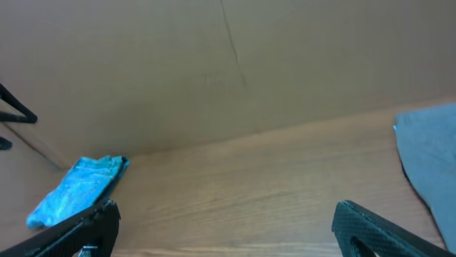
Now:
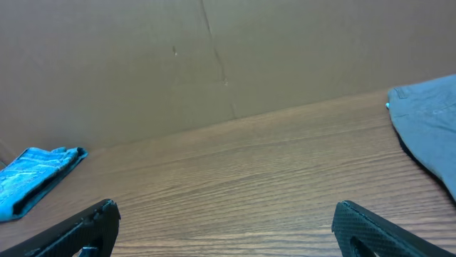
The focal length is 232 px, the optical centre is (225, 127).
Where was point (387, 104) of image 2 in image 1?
[394, 127]
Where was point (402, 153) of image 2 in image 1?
[403, 177]
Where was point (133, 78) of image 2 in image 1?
[169, 100]
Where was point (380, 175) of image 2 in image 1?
[384, 198]
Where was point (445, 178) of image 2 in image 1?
[432, 207]
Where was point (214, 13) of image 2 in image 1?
[242, 46]
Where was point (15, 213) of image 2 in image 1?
hidden
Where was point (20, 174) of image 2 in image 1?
[81, 183]
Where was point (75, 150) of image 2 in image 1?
[120, 159]
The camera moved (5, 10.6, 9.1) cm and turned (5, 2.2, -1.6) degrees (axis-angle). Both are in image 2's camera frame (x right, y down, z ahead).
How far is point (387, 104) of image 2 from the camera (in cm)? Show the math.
In image 1: (394, 127)
Lens distortion: small
Corrected for the turn = (394, 127) rotated by (-5, -2.2, 1.6) degrees = (381, 152)
Disparity in y = 152 - 104 = 48 px
Pixels from centre = 152 - 127 = 25 px
Depth = (focal length * move down - pixels from centre * move ahead) / disparity = (232 * 10.6 - 25 * 9.1) / 48 = (2459.2 - 227.5) / 48 = 2231.7 / 48 = 46.5 cm
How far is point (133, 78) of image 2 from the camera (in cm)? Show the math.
In image 1: (169, 100)
Lens distortion: small
Corrected for the turn = (169, 100) rotated by (-5, -2.2, 1.6) degrees = (160, 119)
Disparity in y = 119 - 78 = 41 px
Pixels from centre = 119 - 127 = -8 px
Depth = (focal length * move down - pixels from centre * move ahead) / disparity = (232 * 10.6 - (-8) * 9.1) / 41 = (2459.2 - (-72.8)) / 41 = 2532 / 41 = 61.8 cm
